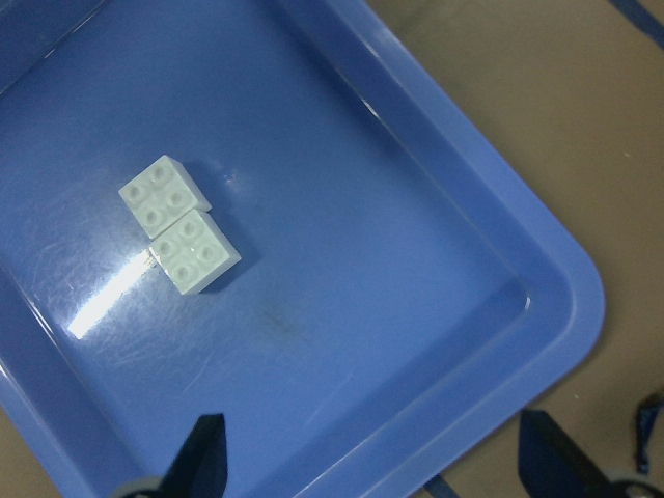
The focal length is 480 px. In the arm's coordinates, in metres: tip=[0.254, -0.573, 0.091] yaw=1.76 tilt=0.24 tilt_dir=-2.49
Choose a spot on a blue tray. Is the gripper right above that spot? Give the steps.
Blue tray: pixel (407, 298)
Going straight down, the gripper lands at: (377, 383)
Error right in the image ≈ 0.017 m
Error up in the image ≈ 0.044 m
Image right, in the arm's axes = (cos(yaw), sin(yaw)) = (cos(1.76), sin(1.76)) = (-0.188, 0.982)
Image up, in the arm's axes = (-sin(yaw), cos(yaw)) = (-0.982, -0.188)
Move = error right × image right + error up × image up = 0.017 × (-0.188, 0.982) + 0.044 × (-0.982, -0.188) = (-0.046, 0.008) m
New position = tip + move = (0.254, -0.573) + (-0.046, 0.008) = (0.208, -0.565) m
Distance to move = √((-0.046)² + 0.008²) = 0.047 m
Lined up (within 0.02 m)? 0.047 ≥ 0.02, so no
